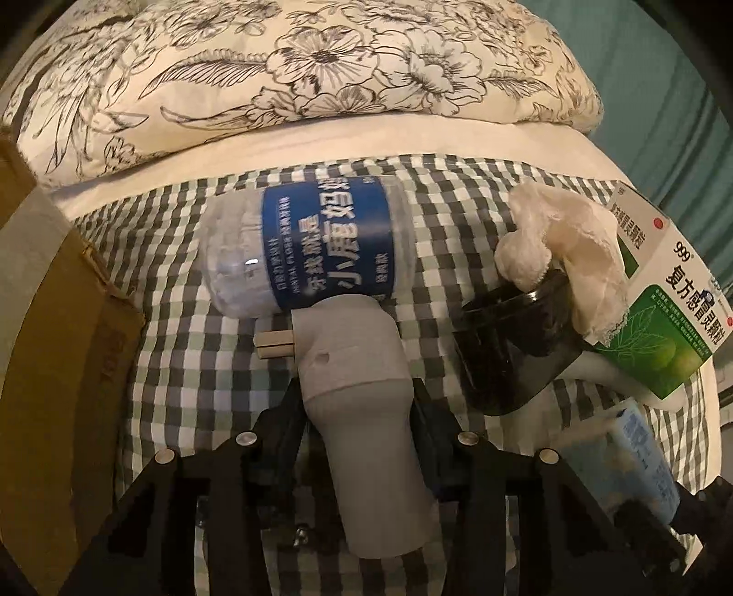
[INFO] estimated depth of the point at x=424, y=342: 14 cm
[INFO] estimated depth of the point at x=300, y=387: 11 cm
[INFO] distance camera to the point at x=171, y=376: 12 cm
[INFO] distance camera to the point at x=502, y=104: 24 cm
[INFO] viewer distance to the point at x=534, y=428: 12 cm
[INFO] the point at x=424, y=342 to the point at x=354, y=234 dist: 7 cm
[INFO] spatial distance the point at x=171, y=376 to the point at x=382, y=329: 11 cm
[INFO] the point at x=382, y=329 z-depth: 10 cm
